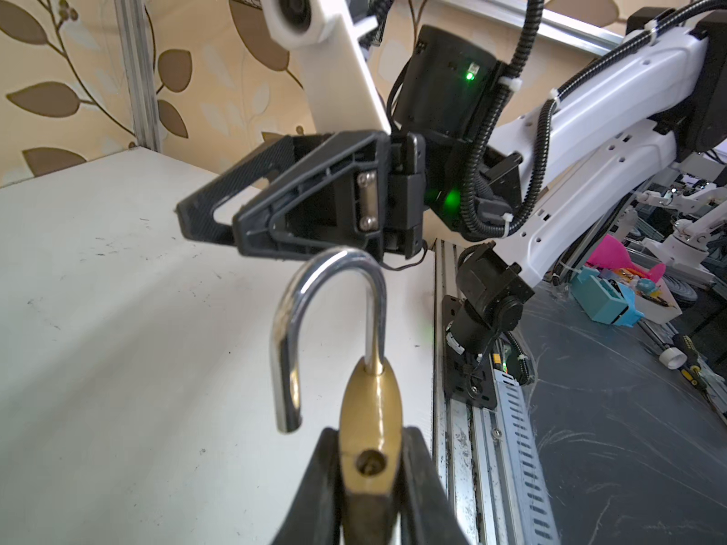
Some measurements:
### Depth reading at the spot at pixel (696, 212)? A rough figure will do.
Around 36 in.

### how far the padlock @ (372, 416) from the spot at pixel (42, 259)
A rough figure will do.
Around 21 in.

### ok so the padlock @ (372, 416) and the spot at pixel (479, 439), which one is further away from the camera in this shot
The spot at pixel (479, 439).

